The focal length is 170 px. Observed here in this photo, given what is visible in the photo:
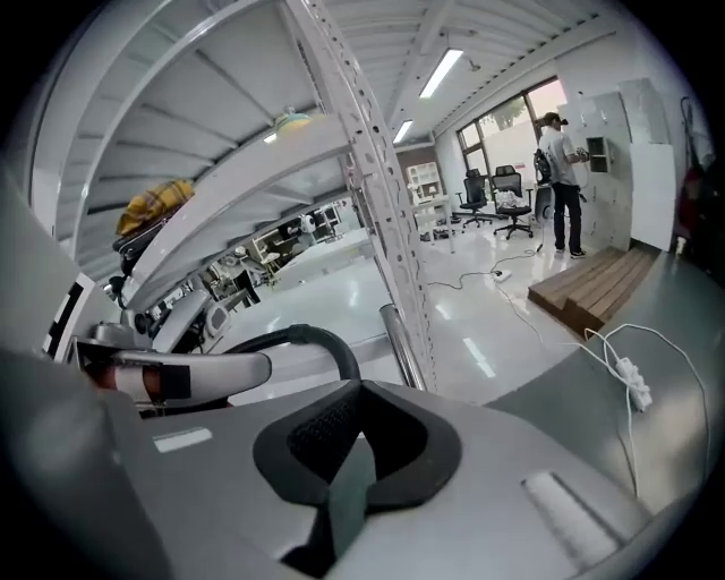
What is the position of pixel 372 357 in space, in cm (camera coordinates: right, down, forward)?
(1.9, 12.9, 33.6)

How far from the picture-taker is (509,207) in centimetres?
203.4

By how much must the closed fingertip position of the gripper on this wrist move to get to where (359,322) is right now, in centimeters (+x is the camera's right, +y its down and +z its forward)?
(-0.1, 1.3, 28.5)

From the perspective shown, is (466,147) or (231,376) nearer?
(231,376)

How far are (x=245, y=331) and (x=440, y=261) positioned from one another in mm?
2283

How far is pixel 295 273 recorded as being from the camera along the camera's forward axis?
928 millimetres

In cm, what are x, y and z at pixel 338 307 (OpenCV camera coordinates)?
(-7.3, 4.0, 49.5)

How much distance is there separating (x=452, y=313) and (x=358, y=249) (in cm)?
93.5

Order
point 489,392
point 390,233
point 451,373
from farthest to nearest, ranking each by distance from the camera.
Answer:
point 451,373 → point 489,392 → point 390,233

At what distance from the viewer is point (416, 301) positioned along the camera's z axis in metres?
0.28

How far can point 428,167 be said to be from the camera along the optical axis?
4.37m

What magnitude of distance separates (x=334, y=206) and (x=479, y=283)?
14.084 feet

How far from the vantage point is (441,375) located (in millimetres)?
881

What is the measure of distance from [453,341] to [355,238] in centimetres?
93.5

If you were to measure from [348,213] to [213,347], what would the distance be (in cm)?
475.0

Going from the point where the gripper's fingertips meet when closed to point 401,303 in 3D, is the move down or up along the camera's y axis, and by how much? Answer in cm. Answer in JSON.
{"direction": "up", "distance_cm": 3.7}

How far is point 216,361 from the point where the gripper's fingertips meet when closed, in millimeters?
83

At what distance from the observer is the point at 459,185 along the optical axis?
402.9 cm

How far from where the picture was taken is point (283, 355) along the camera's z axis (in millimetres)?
384

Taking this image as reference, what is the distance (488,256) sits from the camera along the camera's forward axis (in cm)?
185.0

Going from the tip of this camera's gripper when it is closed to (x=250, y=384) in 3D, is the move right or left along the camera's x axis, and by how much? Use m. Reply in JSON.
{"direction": "left", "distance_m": 0.062}

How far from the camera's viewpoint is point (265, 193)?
32.3cm

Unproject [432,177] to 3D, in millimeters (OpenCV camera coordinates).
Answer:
(2159, -3643, 4522)

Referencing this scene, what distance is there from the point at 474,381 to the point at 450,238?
2.07 meters

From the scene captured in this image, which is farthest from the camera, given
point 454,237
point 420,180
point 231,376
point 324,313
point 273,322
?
point 420,180

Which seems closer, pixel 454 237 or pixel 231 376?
pixel 231 376

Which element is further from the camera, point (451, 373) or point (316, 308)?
point (451, 373)
